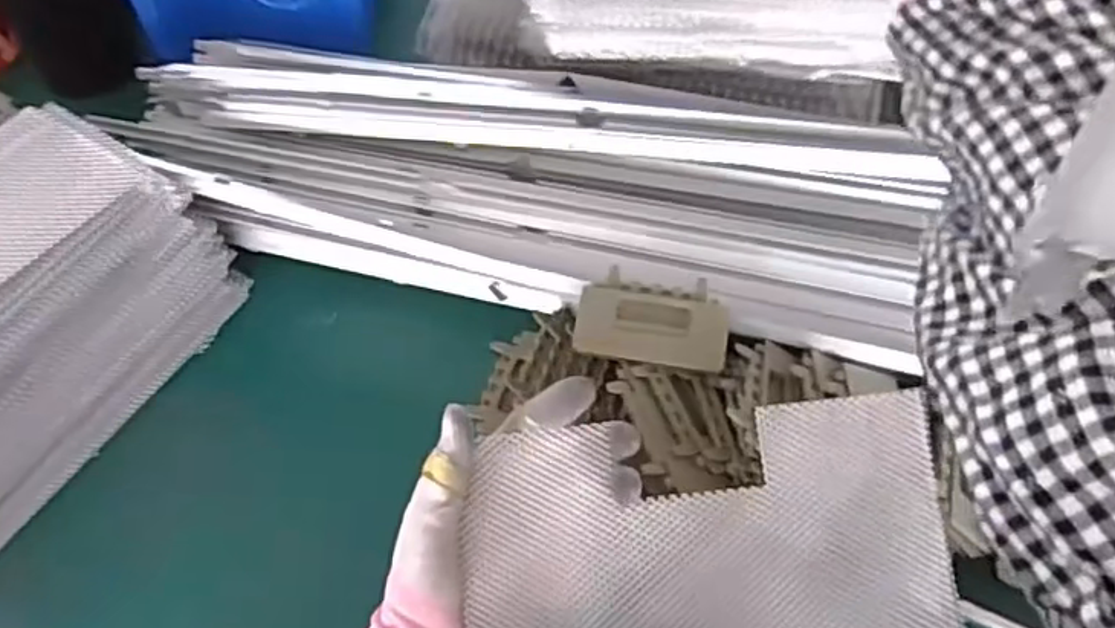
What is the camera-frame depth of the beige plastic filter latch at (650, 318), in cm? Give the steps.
Opposite edges: (574, 310), (728, 342)
Physical span across the view ≈ 9.1 cm
Apparent span = √((728 - 574)² + (342 - 310)²) = 157 px
Focal length ≈ 900 px
Depth = focal length · physical span / apparent span = 900 · 9.1 / 157 = 52.2 cm
